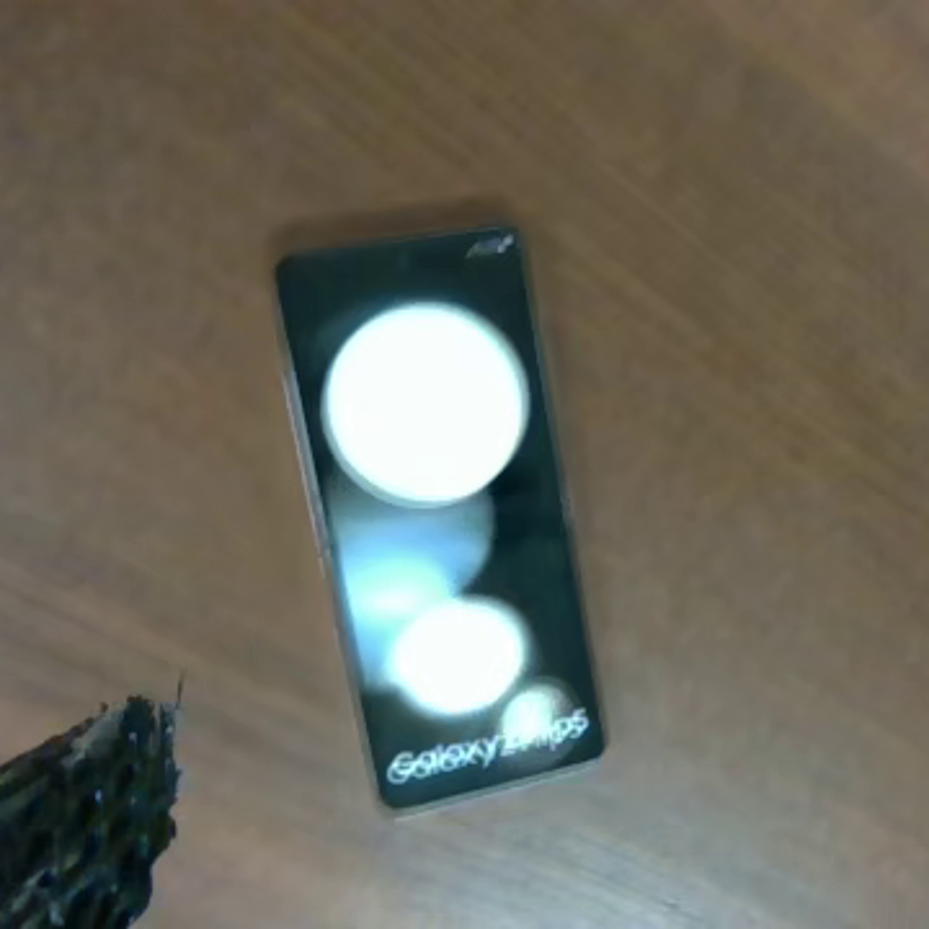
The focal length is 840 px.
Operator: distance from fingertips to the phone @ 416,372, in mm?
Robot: Around 163 mm.
